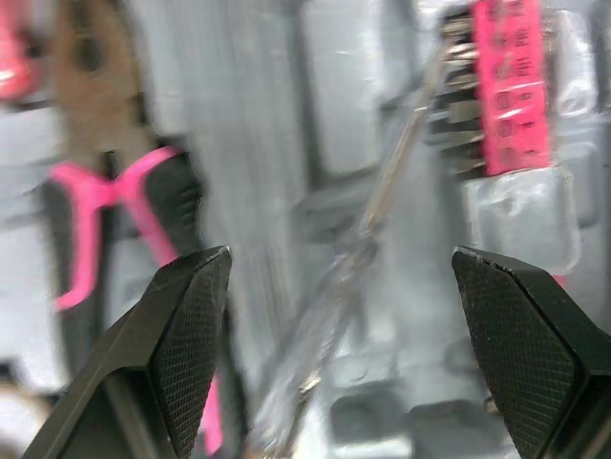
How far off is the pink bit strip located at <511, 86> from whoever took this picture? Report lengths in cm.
10.6
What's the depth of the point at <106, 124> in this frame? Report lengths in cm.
10.7
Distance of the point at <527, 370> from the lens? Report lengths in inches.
2.8
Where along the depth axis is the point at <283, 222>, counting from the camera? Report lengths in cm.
11.1
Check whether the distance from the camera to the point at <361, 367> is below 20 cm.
yes
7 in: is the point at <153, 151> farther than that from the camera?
no
